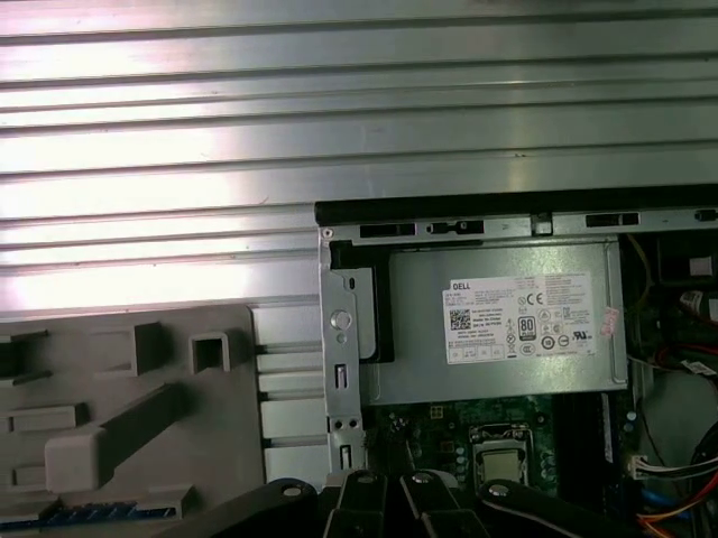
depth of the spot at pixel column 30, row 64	0.381m
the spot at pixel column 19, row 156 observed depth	0.379m
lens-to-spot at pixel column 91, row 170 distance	0.380m
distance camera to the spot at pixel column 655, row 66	0.395m
